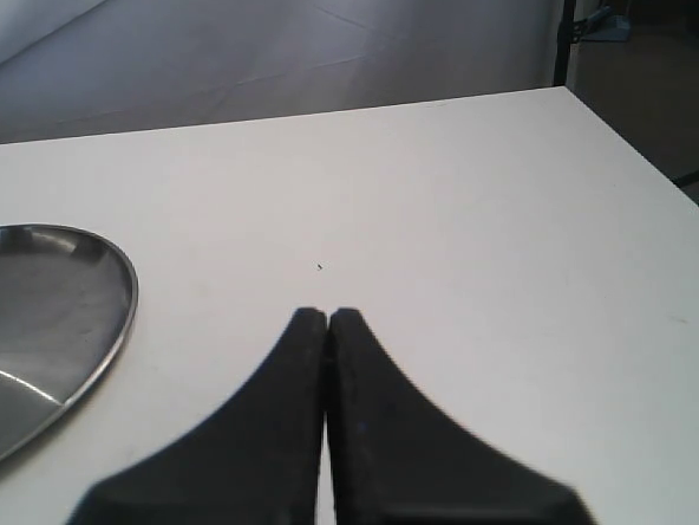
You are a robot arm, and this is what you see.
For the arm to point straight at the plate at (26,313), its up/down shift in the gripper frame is 0.13 metres down.
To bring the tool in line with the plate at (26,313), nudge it left.
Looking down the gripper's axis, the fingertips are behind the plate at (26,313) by 0.26 metres.
